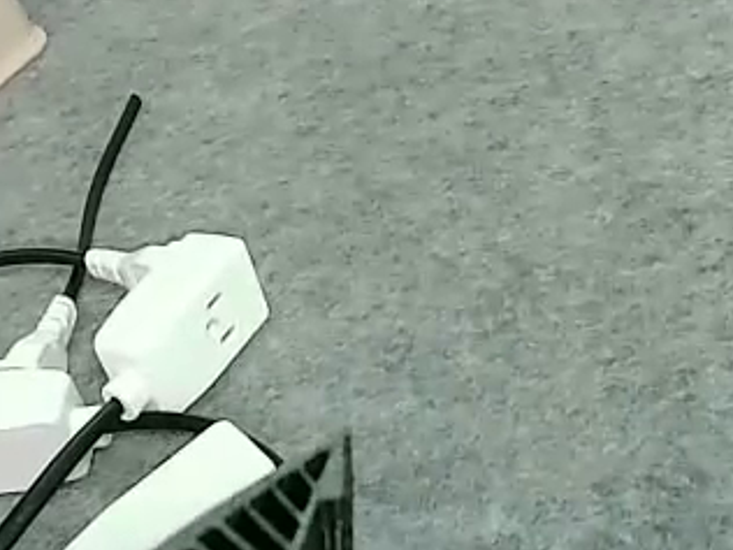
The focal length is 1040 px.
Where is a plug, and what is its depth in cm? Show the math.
Location: (179, 328)
Endpoints: (114, 398), (242, 245)
Size in the image = sqrt((242 - 114)^2 + (398 - 245)^2) = 199 px
True size: about 5.4 cm
Depth = focal length * true size / size in the image = 1040 * 5.4 / 199 = 28.2 cm
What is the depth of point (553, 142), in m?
0.329
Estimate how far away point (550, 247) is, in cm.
29.5
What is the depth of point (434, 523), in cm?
23.8
